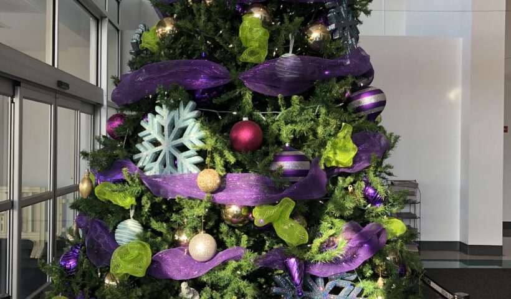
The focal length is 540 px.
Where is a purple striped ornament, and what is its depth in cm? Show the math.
Location: (367, 102)
Endpoints: (348, 103), (386, 101)
Size in pixels = sqrt((386 - 348)^2 + (103 - 101)^2) = 38 px
True size ≈ 15.7 cm
Distance from the camera = focal length * true size / size in pixels = 540 * 15.7 / 38 = 223.1 cm
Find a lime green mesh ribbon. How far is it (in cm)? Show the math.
Location: (281, 222)
Endpoints: (259, 205), (307, 241)
Size in pixels = sqrt((307 - 259)^2 + (241 - 205)^2) = 60 px
True size ≈ 21.0 cm
Distance from the camera = focal length * true size / size in pixels = 540 * 21.0 / 60 = 189.0 cm
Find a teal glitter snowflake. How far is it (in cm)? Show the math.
Location: (171, 141)
Endpoints: (152, 174), (193, 101)
Size in pixels = sqrt((193 - 152)^2 + (174 - 101)^2) = 84 px
True size ≈ 31.0 cm
Distance from the camera = focal length * true size / size in pixels = 540 * 31.0 / 84 = 199.3 cm
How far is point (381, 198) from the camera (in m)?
2.12
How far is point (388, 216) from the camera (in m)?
2.21
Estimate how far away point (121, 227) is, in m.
2.00
